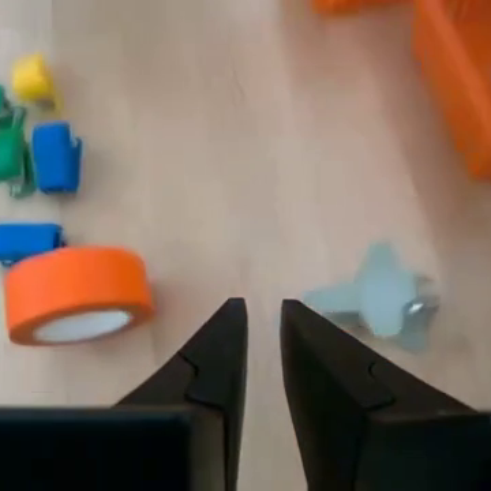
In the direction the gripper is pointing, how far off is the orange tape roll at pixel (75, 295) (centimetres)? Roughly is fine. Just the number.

5

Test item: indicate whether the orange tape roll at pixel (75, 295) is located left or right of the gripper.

left

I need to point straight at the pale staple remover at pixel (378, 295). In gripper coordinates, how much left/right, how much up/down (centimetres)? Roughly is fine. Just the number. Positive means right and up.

+5, -3

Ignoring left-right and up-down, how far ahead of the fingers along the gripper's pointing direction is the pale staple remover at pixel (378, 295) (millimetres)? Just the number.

69

